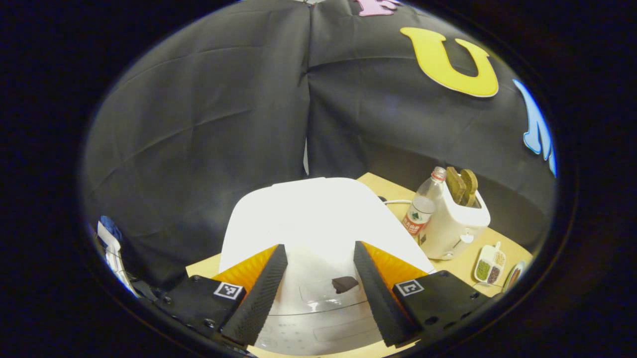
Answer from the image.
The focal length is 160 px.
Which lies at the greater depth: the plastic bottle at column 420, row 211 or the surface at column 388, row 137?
The surface at column 388, row 137.
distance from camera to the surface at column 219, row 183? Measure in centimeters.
That's 58.2 cm.
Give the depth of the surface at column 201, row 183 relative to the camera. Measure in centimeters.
It's about 52.7 cm away.
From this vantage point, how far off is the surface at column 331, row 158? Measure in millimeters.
Roughly 822 mm.
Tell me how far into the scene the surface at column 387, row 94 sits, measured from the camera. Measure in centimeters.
Somewhere near 45.5 cm.
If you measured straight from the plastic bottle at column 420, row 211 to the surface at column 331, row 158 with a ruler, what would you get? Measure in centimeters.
Just about 56.7 cm.
